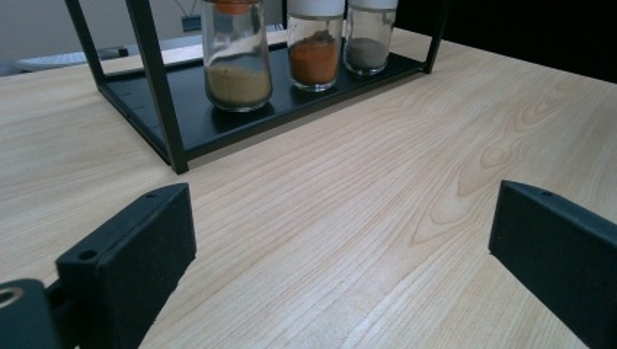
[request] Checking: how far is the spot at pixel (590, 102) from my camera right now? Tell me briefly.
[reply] It's about 453 millimeters away.
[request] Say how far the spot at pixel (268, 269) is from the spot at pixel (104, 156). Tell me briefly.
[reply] My estimate is 205 millimeters.
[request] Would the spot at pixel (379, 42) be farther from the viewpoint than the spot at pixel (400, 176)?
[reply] yep
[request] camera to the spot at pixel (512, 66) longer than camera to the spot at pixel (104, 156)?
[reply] yep
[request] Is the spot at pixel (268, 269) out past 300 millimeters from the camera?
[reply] nope
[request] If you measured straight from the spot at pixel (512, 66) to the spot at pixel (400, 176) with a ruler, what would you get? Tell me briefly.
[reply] Close to 446 millimeters.
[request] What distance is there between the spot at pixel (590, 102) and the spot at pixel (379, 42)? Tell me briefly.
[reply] Roughly 319 millimeters in a straight line.
